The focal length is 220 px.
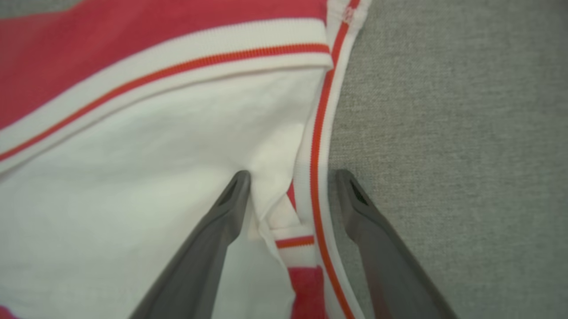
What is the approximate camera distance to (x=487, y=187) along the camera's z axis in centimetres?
9.2

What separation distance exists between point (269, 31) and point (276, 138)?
0.04 m

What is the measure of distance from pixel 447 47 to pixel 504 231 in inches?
3.33

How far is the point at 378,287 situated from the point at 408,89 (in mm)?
78

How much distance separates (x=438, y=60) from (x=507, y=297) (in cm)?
11.3

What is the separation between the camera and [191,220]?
0.328 ft

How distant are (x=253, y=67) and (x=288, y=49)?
1.6cm

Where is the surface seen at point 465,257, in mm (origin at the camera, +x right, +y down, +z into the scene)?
(81, 44, 94)

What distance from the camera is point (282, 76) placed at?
0.09 meters

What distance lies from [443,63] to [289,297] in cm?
12.3

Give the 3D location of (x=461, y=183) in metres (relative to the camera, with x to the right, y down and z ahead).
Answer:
(0.077, 0.011, 0.093)

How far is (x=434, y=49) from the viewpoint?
3.65 inches

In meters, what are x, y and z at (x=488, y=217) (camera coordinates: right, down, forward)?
(0.090, 0.026, 0.092)

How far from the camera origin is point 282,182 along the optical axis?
0.312 ft

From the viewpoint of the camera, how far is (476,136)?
0.09m

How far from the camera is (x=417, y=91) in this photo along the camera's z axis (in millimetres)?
93

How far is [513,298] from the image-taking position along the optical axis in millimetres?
94

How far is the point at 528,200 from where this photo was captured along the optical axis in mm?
91
